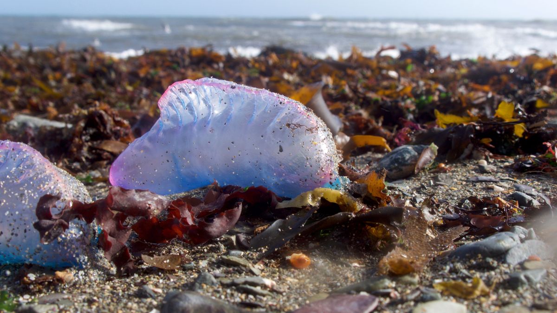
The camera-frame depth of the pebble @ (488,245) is 396 millimeters.
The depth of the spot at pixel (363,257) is 428 millimeters.
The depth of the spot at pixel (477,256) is 394 millimeters.
